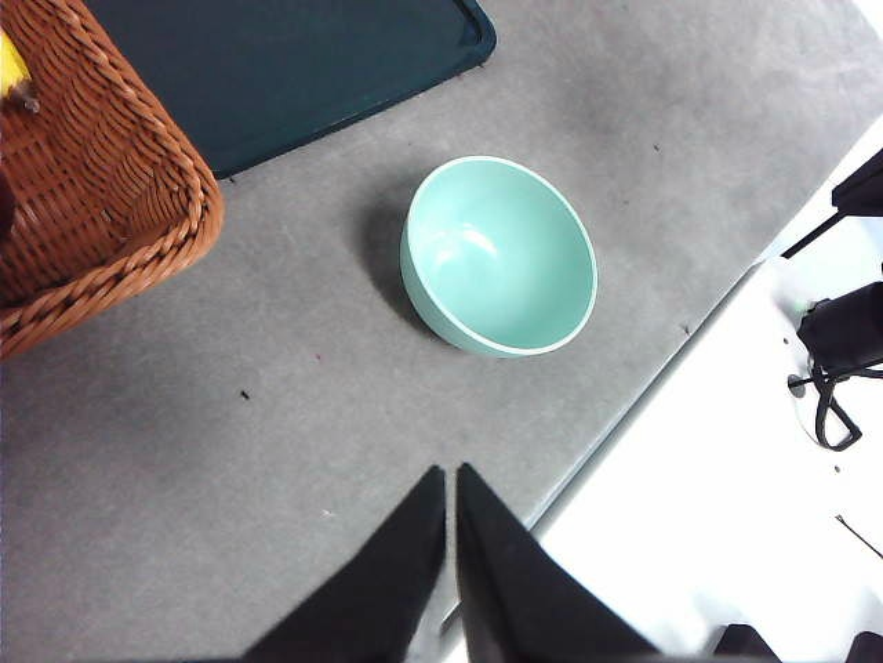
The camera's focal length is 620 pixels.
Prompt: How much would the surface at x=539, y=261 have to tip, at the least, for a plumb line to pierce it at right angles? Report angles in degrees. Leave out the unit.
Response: 47

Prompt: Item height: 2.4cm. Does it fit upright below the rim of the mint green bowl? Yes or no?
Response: yes

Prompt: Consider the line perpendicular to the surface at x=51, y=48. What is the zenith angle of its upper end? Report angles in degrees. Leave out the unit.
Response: 63

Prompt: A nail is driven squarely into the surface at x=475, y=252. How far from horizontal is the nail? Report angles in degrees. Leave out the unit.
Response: 77

